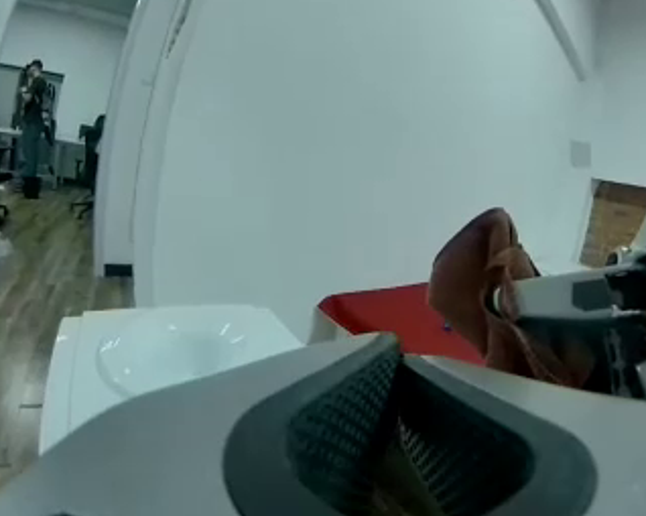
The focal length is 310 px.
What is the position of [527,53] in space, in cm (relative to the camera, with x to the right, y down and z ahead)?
(89.4, -91.8, 98.9)

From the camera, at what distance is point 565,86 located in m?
1.318

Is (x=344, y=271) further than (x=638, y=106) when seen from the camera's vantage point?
No

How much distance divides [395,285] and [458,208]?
1.231 feet

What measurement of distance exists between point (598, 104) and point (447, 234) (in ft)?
6.145

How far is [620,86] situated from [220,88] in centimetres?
257.4

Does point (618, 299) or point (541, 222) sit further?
point (541, 222)

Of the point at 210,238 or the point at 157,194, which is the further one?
the point at 210,238

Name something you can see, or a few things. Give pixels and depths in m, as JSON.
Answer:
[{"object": "cloth", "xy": [476, 285], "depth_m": 0.216}]

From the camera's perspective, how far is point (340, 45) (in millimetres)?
589

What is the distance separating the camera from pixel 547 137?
1.320m

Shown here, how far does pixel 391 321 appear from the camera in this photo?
0.726 meters

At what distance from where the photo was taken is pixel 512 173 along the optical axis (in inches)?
46.89

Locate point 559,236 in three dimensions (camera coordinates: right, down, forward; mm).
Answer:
(1636, -98, 1744)

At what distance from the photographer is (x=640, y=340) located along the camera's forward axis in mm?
135

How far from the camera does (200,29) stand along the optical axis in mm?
450

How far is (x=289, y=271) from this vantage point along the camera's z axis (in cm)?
72.8

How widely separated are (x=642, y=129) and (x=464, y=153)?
175.5cm
